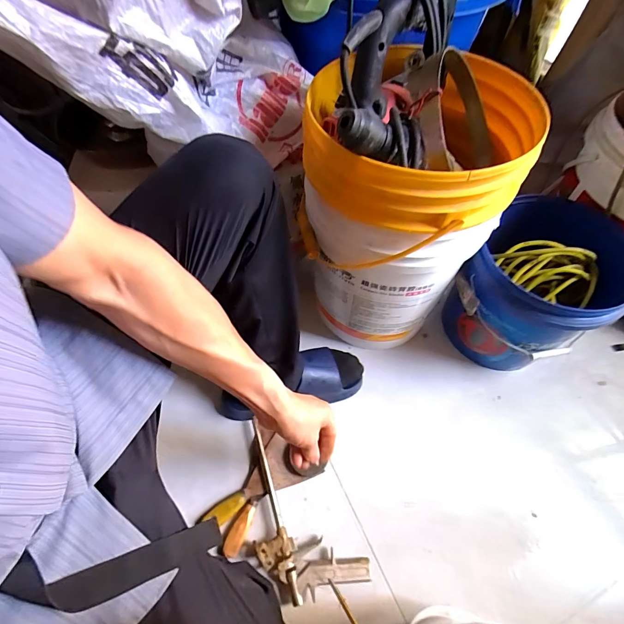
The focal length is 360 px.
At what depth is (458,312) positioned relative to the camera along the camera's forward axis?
2.472ft

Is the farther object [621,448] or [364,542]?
[621,448]

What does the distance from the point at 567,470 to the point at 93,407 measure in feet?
2.620

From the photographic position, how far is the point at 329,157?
428 mm

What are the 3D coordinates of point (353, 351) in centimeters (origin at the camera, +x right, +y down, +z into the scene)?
(9.4, 8.9, 80.0)

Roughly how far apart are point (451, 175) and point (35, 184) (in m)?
0.369

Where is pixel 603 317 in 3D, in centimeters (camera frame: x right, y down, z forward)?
(44.8, 0.8, 54.9)

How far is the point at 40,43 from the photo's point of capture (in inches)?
14.16

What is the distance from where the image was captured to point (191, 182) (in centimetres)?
35.9

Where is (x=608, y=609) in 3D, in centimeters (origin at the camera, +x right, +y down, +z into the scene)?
(46.2, 46.4, 55.5)

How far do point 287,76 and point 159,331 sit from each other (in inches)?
20.12

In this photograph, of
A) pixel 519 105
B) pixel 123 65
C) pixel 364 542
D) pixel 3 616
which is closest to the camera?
pixel 3 616

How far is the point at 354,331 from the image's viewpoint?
0.761 metres

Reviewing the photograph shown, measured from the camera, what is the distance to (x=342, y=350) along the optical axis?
0.767 meters

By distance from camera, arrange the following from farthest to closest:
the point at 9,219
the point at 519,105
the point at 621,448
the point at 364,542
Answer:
the point at 621,448, the point at 364,542, the point at 519,105, the point at 9,219

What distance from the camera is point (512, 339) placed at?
0.646m

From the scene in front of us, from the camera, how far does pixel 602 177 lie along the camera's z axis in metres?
0.629

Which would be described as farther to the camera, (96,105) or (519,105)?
(519,105)

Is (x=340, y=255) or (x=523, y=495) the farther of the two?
(x=523, y=495)

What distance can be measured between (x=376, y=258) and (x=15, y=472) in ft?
1.429

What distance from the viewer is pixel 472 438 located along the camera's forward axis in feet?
2.319

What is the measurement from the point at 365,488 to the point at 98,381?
1.613ft

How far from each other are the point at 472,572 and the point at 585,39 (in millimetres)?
1550
